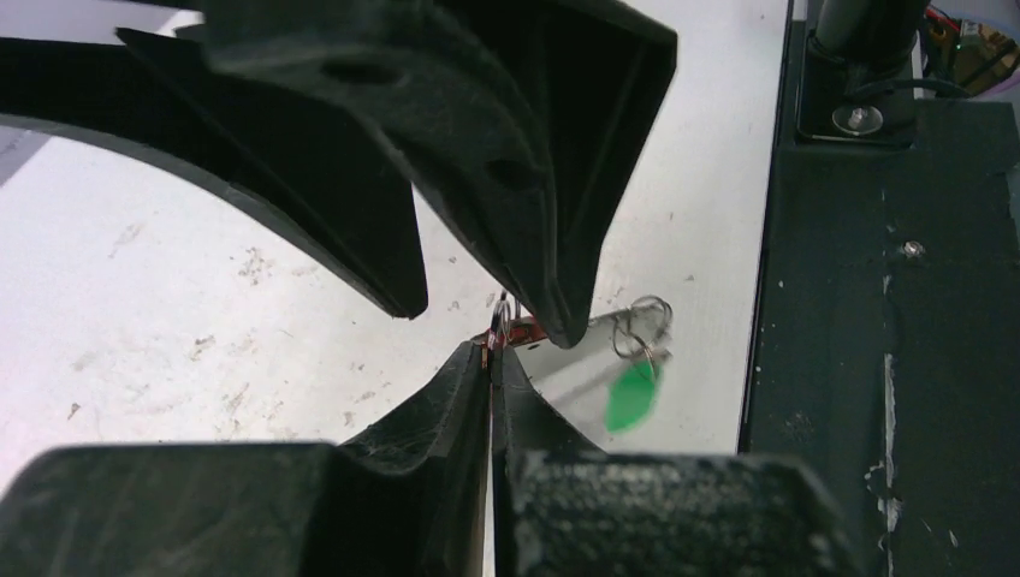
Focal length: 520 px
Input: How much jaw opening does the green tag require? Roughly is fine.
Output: 25 mm
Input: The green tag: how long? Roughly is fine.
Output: 39 mm
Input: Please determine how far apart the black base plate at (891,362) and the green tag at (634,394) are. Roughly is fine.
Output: 135 mm
